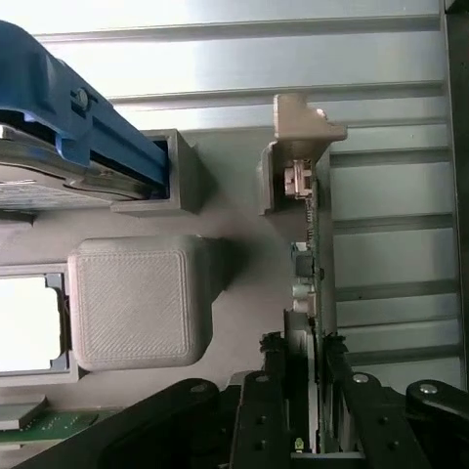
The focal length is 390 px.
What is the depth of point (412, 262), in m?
0.230
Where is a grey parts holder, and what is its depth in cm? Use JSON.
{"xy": [145, 292], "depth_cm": 8.1}
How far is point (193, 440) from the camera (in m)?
0.095
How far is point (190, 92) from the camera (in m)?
0.226
